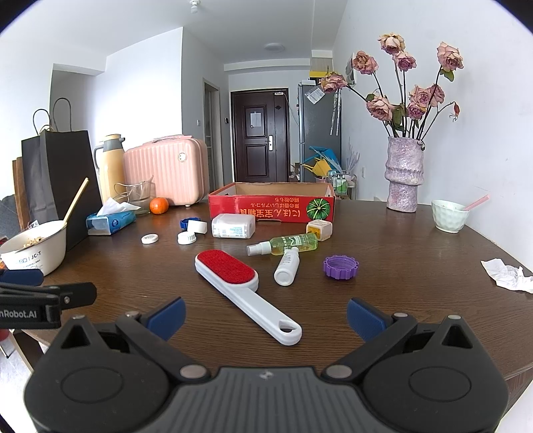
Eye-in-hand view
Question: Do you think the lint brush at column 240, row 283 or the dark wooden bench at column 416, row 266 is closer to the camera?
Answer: The nearer one is the lint brush.

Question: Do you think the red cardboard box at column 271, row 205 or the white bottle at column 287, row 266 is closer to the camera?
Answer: The nearer one is the white bottle.

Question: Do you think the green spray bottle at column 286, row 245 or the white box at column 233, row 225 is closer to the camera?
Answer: The nearer one is the green spray bottle.

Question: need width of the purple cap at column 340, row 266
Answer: Probably around 5.2 cm.

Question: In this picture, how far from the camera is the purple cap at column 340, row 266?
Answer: Estimated at 35.2 cm.

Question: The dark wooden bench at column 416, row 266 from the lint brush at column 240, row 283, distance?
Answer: Just about 30.2 cm.

